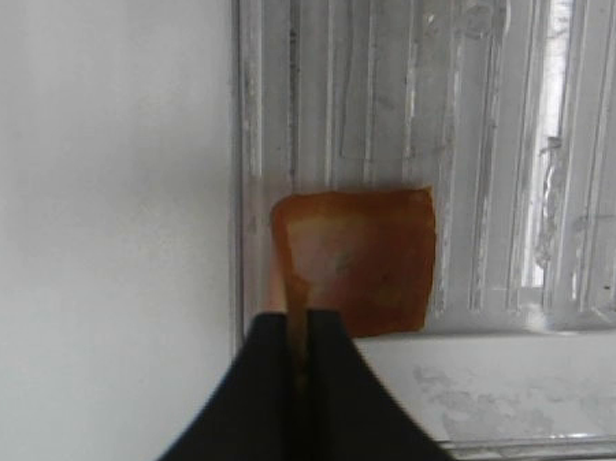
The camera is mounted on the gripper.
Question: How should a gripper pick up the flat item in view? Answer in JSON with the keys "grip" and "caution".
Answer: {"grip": "take hold of it gently by one edge and lift slowly", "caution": "avoid squeezing hard, since it looks thin and may bend or tear"}

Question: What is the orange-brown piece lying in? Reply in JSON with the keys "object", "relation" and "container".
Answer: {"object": "orange-brown piece", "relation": "in", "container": "ridged grey tray"}

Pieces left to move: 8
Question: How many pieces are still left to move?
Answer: There are 8 pieces left to move.

Question: From this vantage point, how far off is the point at column 353, row 261, in millimetres? A rough figure will do.
Answer: Close to 192 millimeters.

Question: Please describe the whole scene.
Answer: A flat, roughly square orange-brown piece lies in a ridged, shiny grey tray. A plain pale surface fills the left side of the view. A dark, blurry shape, probably part of the gripper, comes in from the bottom edge.

